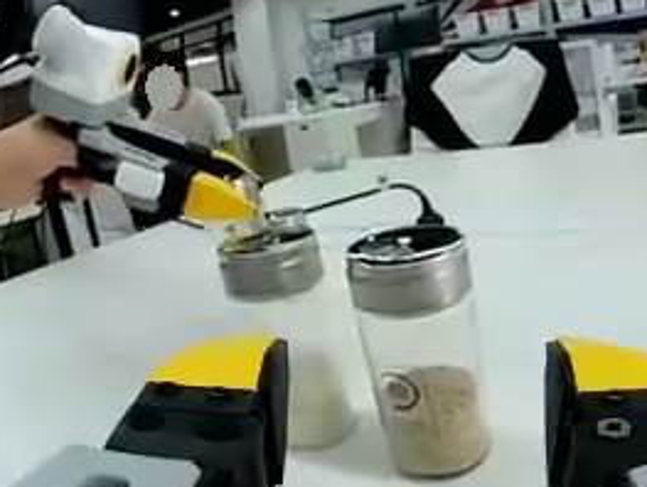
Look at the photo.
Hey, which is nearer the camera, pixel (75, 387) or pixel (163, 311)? Pixel (75, 387)
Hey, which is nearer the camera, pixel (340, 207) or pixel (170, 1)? Pixel (340, 207)
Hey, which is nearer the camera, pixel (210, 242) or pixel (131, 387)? Pixel (131, 387)
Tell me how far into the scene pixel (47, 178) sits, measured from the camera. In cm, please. 34.0 cm
